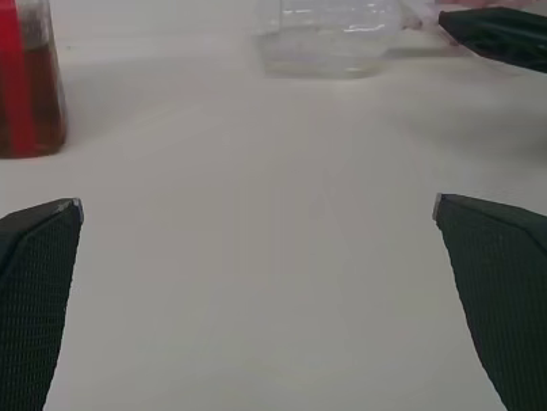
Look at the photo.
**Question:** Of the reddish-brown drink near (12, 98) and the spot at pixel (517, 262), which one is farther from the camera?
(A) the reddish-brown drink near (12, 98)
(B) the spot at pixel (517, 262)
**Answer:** (A) the reddish-brown drink near (12, 98)

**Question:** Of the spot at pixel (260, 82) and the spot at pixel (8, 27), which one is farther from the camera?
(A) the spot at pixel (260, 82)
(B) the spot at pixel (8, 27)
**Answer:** (A) the spot at pixel (260, 82)

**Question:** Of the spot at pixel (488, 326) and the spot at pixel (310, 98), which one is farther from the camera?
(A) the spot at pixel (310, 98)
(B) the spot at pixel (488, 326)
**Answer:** (A) the spot at pixel (310, 98)

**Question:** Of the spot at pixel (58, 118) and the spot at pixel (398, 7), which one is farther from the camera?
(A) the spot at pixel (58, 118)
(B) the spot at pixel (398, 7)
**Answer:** (B) the spot at pixel (398, 7)

